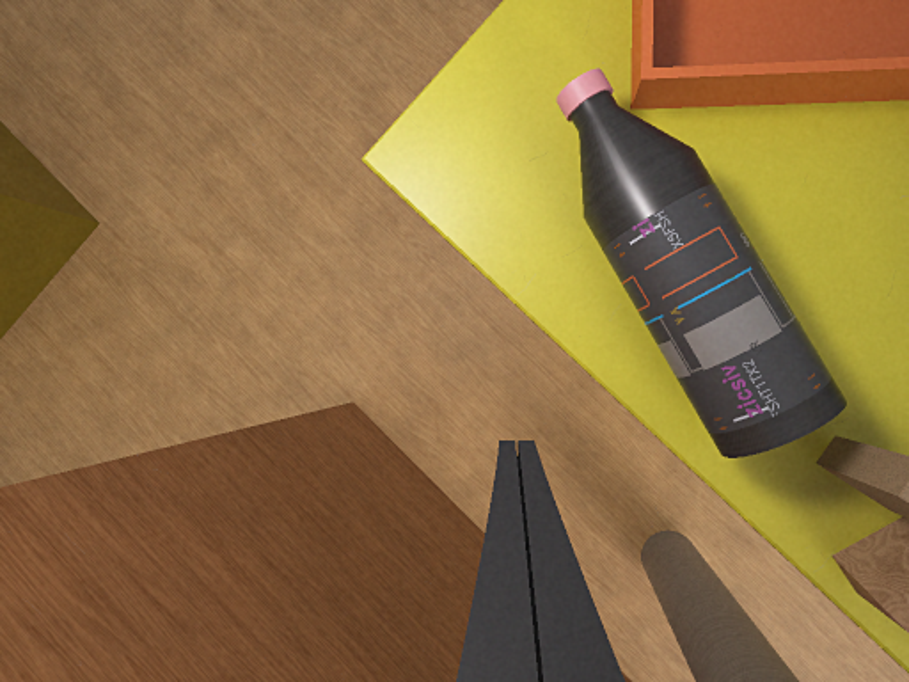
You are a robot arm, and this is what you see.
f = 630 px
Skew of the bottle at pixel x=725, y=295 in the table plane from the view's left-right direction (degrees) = 61
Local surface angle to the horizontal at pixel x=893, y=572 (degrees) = 65
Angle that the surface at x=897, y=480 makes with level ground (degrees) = 89
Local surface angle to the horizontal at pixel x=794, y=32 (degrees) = 0
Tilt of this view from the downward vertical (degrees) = 8
